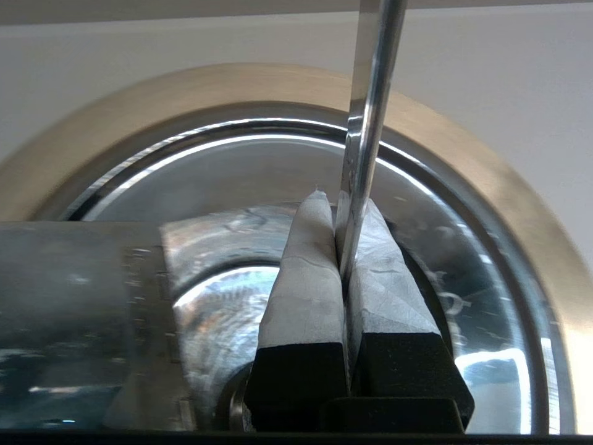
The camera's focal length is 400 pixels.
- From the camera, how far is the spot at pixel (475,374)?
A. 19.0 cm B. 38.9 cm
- A
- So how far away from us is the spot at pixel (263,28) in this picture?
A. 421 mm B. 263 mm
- B
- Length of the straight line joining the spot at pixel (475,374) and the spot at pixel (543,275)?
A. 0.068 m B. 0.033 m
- A
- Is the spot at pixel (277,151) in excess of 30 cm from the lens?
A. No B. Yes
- A
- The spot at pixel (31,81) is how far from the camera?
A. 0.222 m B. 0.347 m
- A
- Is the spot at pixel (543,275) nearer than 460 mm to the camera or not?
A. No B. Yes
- B
